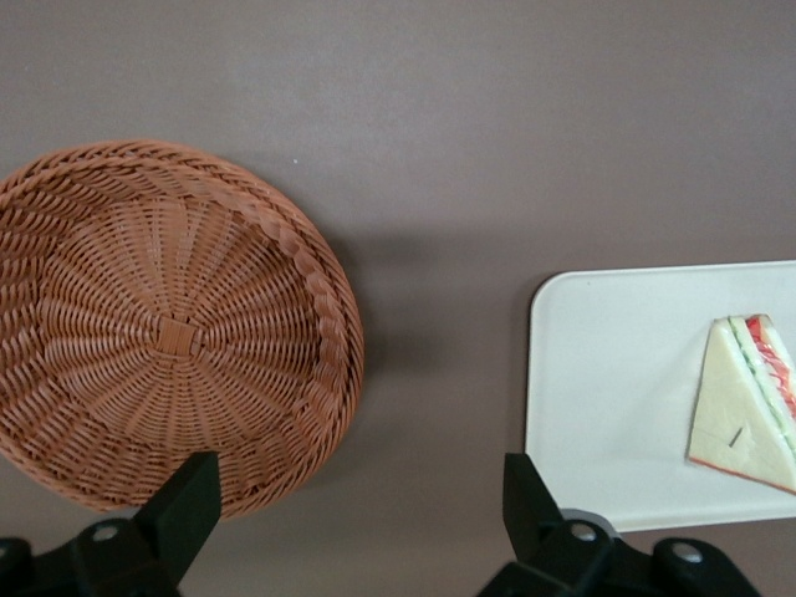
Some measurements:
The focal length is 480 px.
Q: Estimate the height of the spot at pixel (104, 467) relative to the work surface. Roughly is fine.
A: 32 mm
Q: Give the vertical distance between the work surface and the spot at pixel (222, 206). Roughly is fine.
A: 16 mm
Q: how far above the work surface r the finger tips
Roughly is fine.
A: 245 mm
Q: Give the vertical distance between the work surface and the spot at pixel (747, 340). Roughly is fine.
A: 23 mm
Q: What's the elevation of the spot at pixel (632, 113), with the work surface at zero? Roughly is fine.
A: 0 mm
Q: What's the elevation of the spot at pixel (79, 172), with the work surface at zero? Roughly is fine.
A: 51 mm
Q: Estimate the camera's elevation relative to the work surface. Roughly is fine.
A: 388 mm
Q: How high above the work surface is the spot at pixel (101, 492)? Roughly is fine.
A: 47 mm
